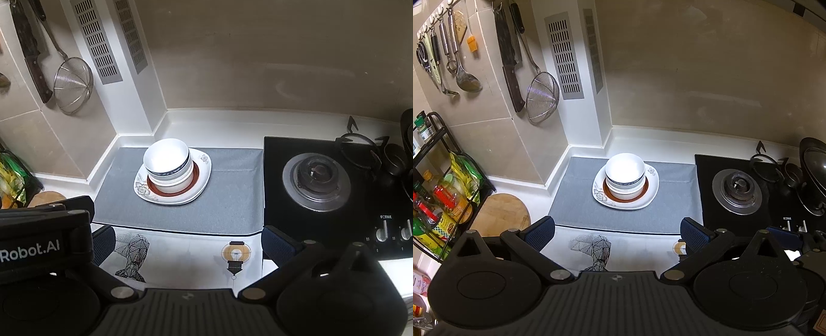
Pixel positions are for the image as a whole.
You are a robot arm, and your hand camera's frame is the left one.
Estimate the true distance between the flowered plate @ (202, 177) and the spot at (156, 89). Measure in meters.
about 0.354 m
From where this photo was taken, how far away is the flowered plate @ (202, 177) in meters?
about 0.614 m
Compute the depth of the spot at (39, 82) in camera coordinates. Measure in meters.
about 0.398 m
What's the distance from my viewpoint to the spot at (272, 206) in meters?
about 0.542 m
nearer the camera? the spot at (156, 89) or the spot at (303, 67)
the spot at (303, 67)
